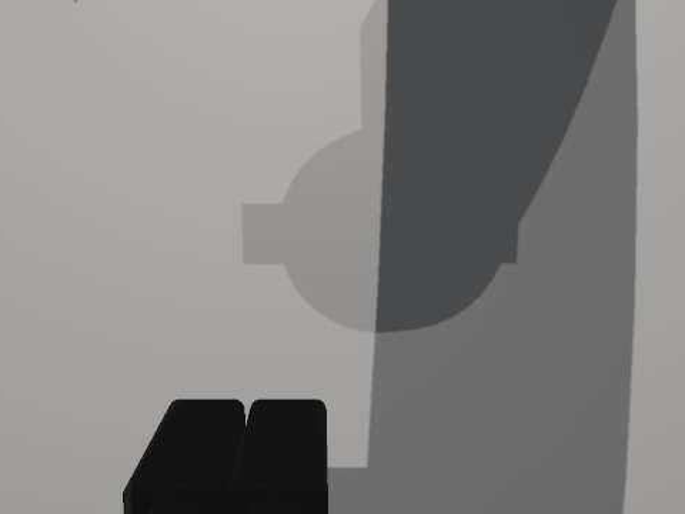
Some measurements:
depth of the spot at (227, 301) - 27cm
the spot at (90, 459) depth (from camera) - 28cm
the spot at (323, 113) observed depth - 25cm
